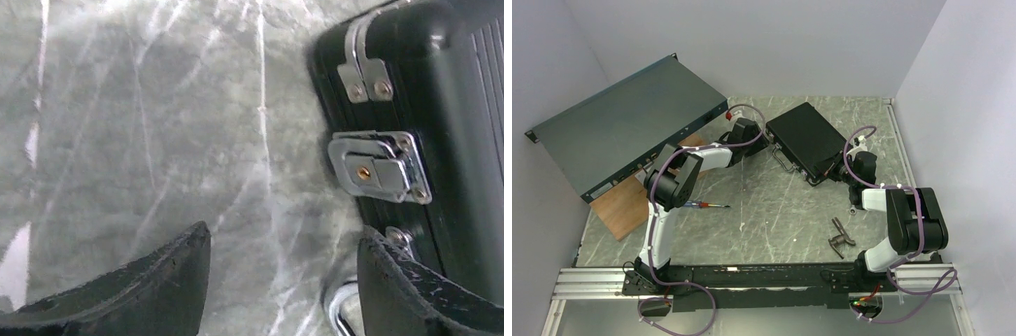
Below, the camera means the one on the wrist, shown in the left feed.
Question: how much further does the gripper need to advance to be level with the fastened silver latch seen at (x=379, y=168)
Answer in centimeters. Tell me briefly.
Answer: Still 2.1 cm.

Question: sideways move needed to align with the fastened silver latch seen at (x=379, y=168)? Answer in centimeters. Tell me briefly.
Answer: 3.5 cm right to line up with the fastened silver latch seen at (x=379, y=168).

